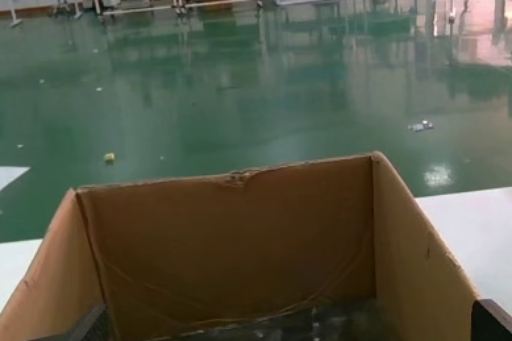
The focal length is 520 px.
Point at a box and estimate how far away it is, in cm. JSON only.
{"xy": [195, 253], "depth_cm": 41.3}
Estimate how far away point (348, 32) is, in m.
5.001
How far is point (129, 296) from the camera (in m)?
0.419
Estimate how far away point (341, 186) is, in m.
0.405
